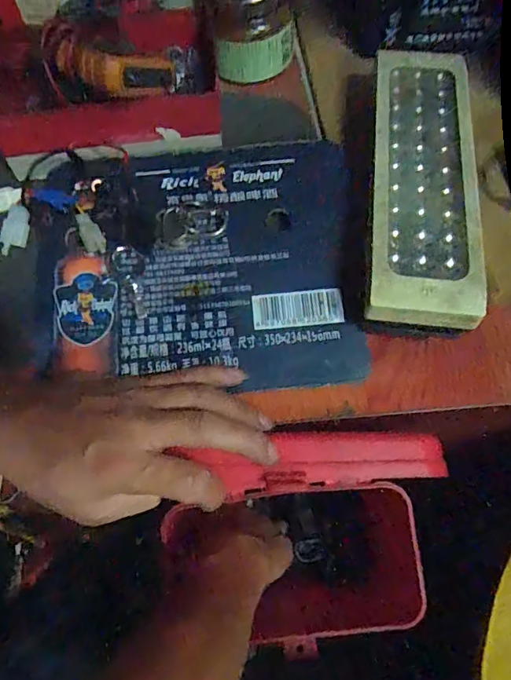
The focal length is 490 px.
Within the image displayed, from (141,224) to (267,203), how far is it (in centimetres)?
9.4

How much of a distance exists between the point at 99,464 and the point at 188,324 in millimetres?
116

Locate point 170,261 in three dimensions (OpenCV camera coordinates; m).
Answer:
(-0.062, -0.056, 0.351)

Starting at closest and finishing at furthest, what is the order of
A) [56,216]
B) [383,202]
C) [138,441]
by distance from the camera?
[138,441] → [383,202] → [56,216]

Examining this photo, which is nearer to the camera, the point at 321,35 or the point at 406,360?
the point at 406,360

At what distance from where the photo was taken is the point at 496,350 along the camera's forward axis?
0.337m

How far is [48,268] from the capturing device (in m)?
0.354

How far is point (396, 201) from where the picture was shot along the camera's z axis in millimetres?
328

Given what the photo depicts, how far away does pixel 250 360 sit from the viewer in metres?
0.331

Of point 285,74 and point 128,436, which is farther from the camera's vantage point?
point 285,74

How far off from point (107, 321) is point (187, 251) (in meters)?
0.076

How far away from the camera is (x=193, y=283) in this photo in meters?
0.347

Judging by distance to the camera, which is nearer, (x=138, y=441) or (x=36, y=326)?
(x=138, y=441)

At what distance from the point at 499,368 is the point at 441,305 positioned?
80 mm

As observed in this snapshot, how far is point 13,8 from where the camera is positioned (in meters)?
0.407

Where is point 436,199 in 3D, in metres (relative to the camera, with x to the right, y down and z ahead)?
(0.122, -0.095, 0.328)

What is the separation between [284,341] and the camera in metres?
0.333

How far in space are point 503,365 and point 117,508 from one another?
26.8 cm

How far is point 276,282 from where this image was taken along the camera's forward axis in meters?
0.346

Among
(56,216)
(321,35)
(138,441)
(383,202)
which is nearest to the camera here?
(138,441)

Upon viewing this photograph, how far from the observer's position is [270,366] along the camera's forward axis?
0.328m

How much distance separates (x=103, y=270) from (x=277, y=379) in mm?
148

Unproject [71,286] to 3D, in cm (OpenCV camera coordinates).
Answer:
(-13.2, -3.9, 34.9)
